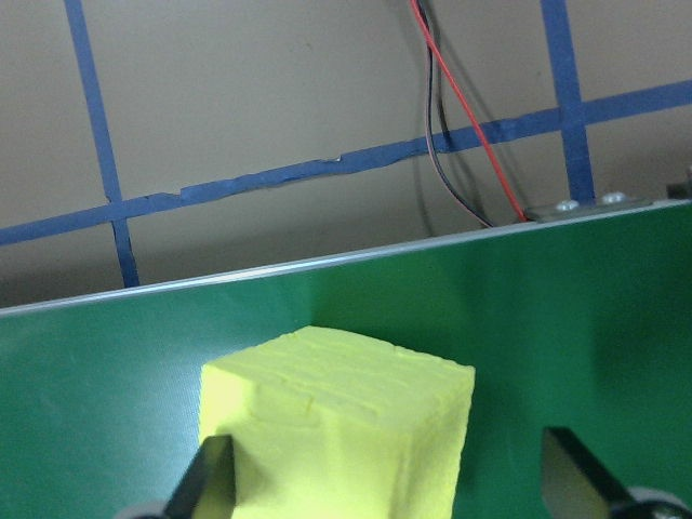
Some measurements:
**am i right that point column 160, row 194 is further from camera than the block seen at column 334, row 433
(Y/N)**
Y.

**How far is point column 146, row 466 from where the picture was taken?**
The depth is 21 cm.

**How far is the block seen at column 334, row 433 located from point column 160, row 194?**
I get 19 cm.

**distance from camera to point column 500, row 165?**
Estimated at 23 cm.

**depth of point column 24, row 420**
Around 22 cm.

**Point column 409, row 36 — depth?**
Depth: 23 cm.

